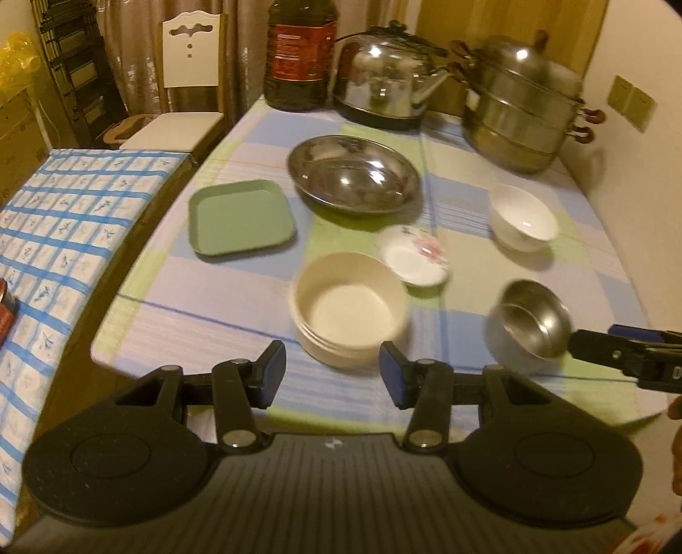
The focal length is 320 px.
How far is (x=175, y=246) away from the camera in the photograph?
379 mm

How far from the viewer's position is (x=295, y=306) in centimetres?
29.0

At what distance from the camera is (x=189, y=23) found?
102.9 centimetres

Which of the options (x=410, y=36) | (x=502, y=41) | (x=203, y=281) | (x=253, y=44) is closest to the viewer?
(x=203, y=281)

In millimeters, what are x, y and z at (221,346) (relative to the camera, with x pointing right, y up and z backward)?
(-114, -78, -306)

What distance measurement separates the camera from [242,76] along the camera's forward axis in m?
1.486

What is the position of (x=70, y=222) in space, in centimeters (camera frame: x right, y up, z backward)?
(-83.3, 15.2, -74.7)

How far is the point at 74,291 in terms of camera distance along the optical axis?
60.4 cm

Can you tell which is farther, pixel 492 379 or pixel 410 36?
pixel 410 36

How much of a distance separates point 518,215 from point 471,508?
1.692 feet

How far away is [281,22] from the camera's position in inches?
19.45

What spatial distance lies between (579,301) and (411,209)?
1.045ft

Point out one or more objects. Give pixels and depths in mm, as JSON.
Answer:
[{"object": "worktop", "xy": [145, 258], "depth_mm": 362}, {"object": "cream bowl", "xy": [350, 307], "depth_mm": 352}]

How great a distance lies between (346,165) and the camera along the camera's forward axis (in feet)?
1.717

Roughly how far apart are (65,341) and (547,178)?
1214 millimetres

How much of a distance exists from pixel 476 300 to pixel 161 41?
1694mm

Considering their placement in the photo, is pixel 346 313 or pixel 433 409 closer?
pixel 433 409

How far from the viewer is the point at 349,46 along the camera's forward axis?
564 millimetres
